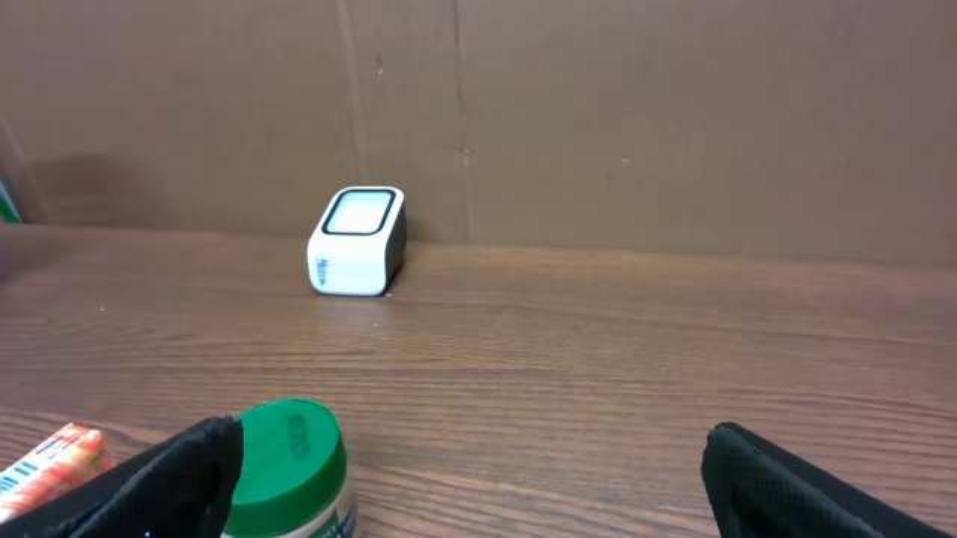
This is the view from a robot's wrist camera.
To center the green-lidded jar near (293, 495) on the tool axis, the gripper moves 3.1 in left and 4.3 in down.
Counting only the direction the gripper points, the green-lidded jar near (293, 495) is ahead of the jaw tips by 3.1 in.
